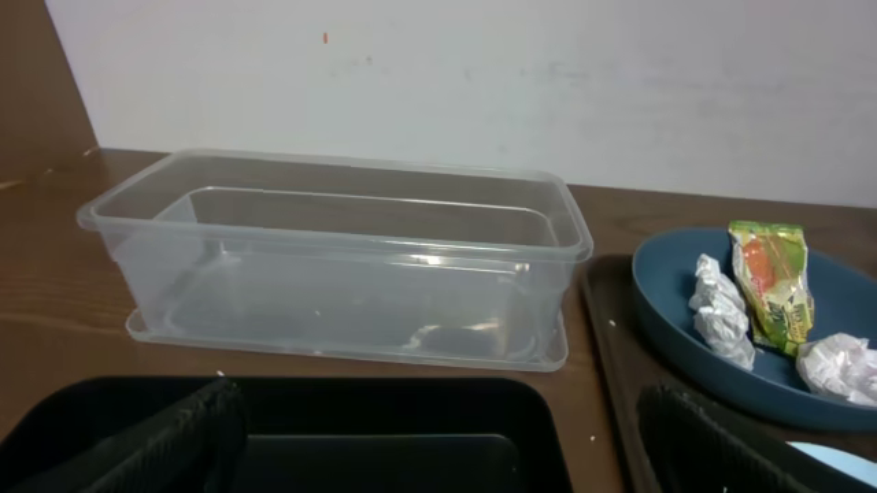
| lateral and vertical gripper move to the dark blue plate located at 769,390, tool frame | right: 19.4cm, down: 11.9cm |
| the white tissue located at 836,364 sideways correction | right: 25.9cm |
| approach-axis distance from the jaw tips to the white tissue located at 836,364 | 15.5cm |
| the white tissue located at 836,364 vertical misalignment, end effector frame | down: 12.5cm |
